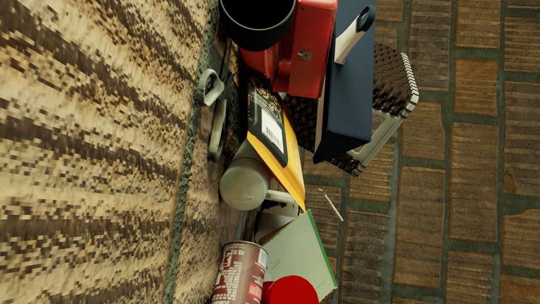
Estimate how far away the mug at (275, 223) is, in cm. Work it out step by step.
Endpoints: (256, 242), (292, 216)
Real size ≈ 10.6 cm
Size in pixels = √((292 − 256)² + (242 − 216)²) = 44 px
Focal length ≈ 390 px
Distance = focal length × real size ÷ size in pixels = 390 × 10.6 ÷ 44 = 94.0 cm
